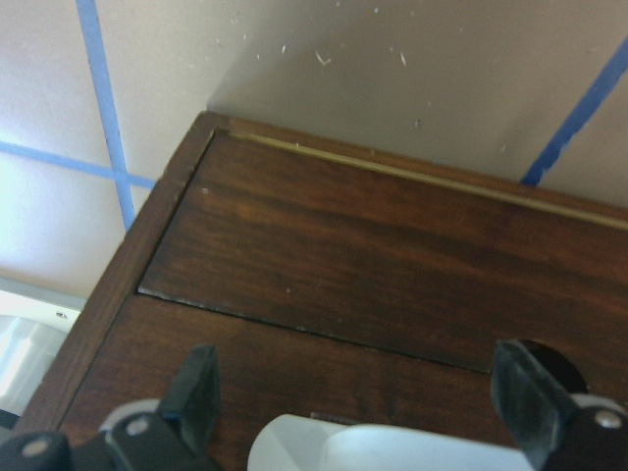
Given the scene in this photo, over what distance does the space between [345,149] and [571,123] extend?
11.0cm

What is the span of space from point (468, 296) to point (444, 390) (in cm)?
4.4

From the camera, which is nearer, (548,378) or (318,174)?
(548,378)

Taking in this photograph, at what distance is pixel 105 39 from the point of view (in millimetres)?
229

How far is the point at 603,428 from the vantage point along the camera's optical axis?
0.307ft

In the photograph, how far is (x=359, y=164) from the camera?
23.9 cm

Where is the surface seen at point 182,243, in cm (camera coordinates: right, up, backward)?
(-5.8, -0.4, -18.9)

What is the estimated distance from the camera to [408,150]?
0.815ft

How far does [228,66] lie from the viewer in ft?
0.750

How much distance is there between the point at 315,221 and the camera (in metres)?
0.210

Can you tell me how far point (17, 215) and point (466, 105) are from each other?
343 mm

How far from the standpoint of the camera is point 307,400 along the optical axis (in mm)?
160

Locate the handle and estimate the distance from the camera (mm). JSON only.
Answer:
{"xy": [392, 446], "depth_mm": 172}

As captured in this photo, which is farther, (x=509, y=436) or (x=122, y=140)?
(x=122, y=140)

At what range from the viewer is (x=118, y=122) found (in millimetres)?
269

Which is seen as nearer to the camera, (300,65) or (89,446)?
(89,446)

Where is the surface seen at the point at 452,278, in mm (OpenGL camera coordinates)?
(57, -19, -202)

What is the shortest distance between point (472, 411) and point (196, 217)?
0.449ft
